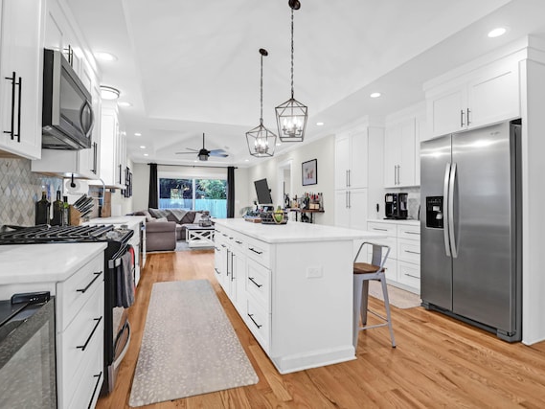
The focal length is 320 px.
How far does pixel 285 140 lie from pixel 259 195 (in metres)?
6.85

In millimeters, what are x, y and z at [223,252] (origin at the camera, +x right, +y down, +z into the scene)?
(-570, 560, 3732)

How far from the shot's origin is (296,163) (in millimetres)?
7462

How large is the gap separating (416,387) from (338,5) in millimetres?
3315

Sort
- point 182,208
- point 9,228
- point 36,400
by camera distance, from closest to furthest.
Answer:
point 36,400, point 9,228, point 182,208

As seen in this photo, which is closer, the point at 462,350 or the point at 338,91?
the point at 462,350

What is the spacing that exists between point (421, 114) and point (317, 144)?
8.27 ft

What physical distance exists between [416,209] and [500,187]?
1.92m

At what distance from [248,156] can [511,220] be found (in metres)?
7.71

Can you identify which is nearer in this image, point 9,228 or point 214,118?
point 9,228

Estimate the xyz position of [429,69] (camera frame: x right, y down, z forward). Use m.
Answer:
(1.56, -1.34, 3.18)

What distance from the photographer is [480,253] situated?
284 centimetres

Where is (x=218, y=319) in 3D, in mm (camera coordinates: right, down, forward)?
(-507, 1088, 3021)

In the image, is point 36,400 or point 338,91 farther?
point 338,91

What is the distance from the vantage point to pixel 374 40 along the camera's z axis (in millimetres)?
3353

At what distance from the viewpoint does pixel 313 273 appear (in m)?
2.20

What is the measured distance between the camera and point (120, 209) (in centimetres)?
614

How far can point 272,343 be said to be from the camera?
2.10 meters

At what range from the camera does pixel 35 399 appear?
93 centimetres

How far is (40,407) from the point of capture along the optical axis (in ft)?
3.16

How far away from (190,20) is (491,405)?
13.6 ft

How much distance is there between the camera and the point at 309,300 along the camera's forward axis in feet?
7.17

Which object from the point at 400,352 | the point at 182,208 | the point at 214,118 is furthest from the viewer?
the point at 182,208
